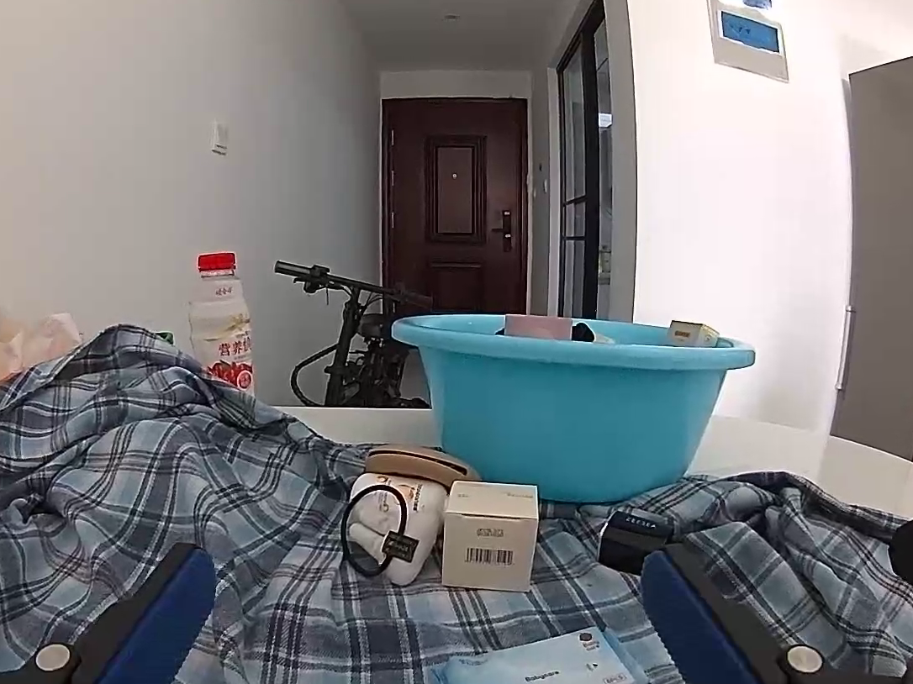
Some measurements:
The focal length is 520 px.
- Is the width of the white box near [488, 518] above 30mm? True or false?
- True.
